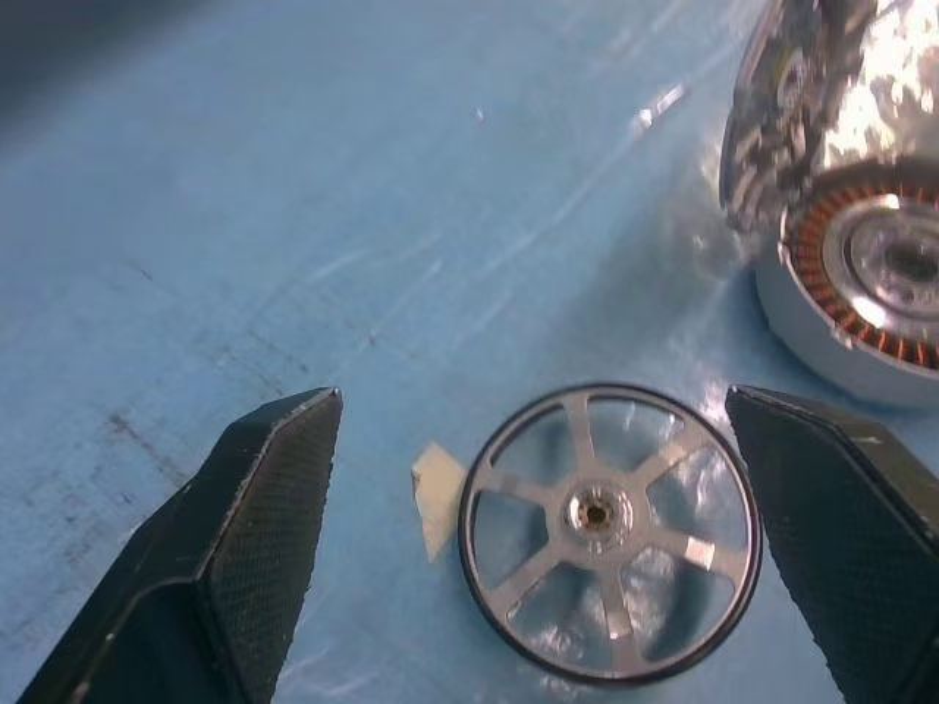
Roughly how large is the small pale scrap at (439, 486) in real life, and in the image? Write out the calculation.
Physical span ≈ 3.4 cm
Edge pixels: (439, 446), (439, 552)
Span in the image = 552 − 446 = 106 px
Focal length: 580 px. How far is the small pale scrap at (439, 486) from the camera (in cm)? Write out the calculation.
Distance from the camera = focal length × physical span / span in the image = 580 × 3.4 / 106 = 18.6 cm
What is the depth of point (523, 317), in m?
0.215
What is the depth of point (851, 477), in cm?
6.9
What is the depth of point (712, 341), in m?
0.206
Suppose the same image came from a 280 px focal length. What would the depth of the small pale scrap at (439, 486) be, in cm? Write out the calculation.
Distance from the camera = focal length × physical span / span in the image = 280 × 3.4 / 106 = 9.0 cm
